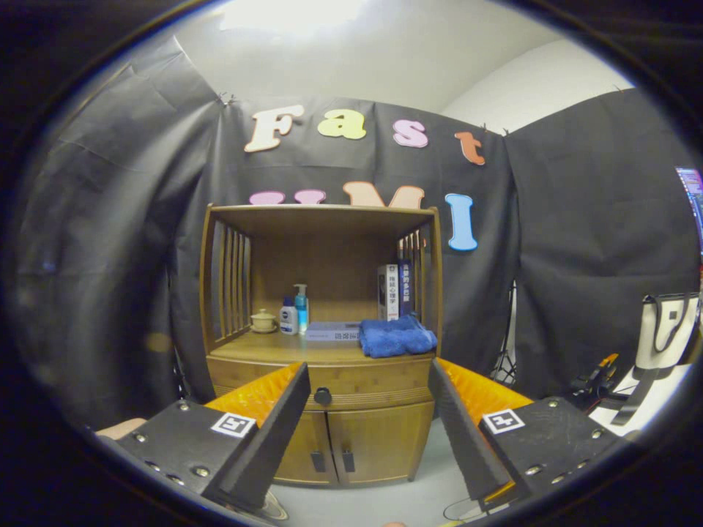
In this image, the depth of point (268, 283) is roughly 827 mm.
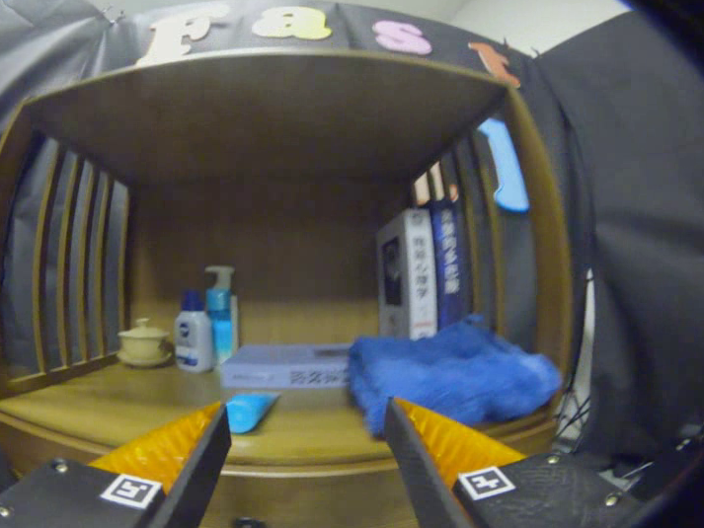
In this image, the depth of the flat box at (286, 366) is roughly 362 mm.
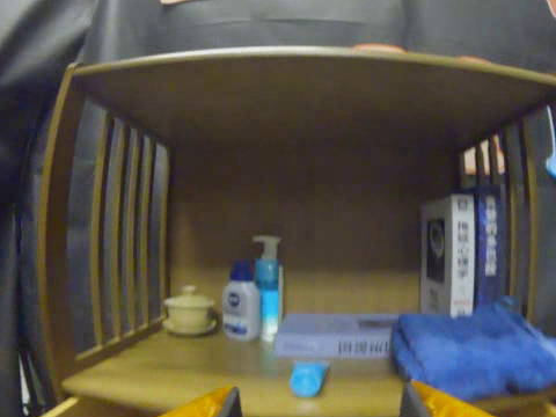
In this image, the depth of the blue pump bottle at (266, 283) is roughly 592 mm.
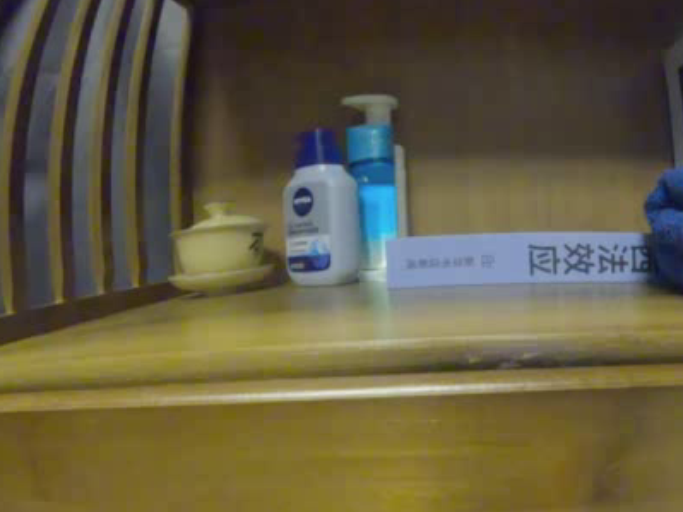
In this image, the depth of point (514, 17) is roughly 483 mm.
